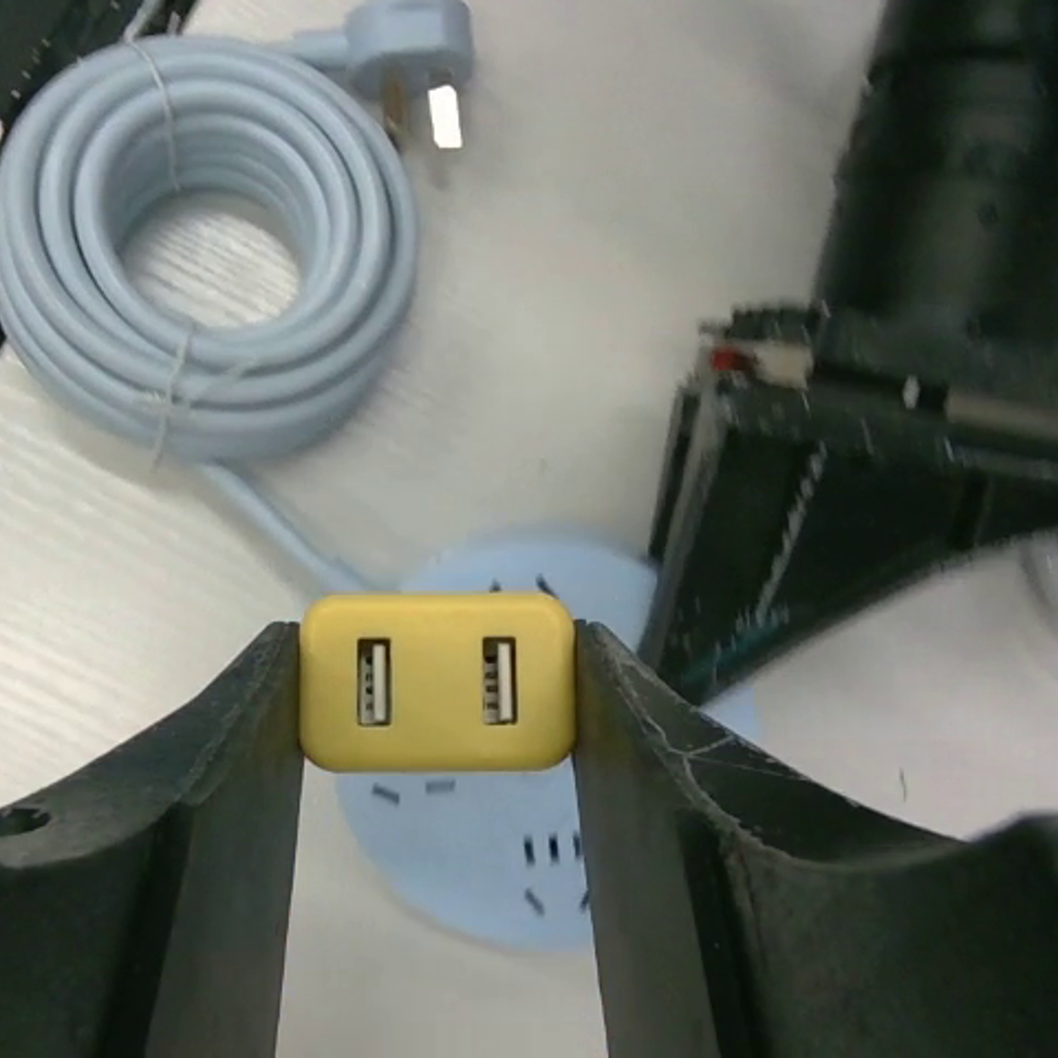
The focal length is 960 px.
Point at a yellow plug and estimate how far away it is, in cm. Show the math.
Position in the image: (430, 671)
Edge pixels: (437, 596), (437, 770)
Size in the image = 770 − 596 = 174 px
True size ≈ 2.5 cm
Depth = focal length × true size ÷ size in the image = 960 × 2.5 ÷ 174 = 13.8 cm
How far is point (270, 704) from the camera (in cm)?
10.9
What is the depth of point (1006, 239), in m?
0.193
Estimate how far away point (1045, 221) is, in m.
0.193
